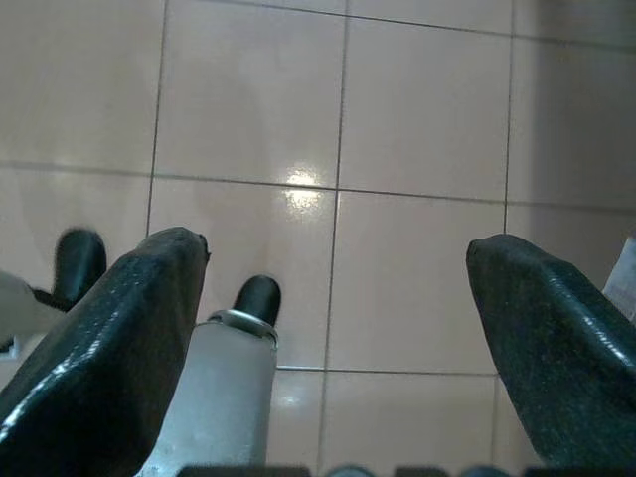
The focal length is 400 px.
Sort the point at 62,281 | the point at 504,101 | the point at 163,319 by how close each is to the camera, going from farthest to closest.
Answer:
the point at 504,101, the point at 62,281, the point at 163,319

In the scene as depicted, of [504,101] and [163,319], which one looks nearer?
[163,319]

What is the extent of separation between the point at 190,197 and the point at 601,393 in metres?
0.642

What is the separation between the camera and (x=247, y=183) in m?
0.654

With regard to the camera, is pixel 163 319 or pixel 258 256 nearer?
pixel 163 319

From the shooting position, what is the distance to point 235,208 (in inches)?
25.53

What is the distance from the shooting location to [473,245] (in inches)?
3.84

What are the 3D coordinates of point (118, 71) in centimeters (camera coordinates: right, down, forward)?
(-32.2, -26.1, 65.3)

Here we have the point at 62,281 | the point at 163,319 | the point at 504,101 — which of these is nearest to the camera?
the point at 163,319

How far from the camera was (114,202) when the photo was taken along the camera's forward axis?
63.7 centimetres

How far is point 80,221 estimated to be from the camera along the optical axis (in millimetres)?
630

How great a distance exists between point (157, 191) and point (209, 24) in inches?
11.44

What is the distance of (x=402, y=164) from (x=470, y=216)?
0.146 meters

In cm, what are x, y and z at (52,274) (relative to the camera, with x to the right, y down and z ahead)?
(-40.9, 6.5, 62.0)

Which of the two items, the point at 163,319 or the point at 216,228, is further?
the point at 216,228

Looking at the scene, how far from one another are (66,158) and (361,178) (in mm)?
472

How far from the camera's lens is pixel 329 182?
67.1 cm

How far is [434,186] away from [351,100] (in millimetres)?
202

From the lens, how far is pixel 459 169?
2.283 ft

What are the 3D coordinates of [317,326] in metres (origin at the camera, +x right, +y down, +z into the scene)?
(-0.001, 0.151, 0.652)

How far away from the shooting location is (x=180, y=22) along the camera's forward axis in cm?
66.6

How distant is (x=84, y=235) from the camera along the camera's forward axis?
629 mm

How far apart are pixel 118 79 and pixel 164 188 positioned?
0.193 m
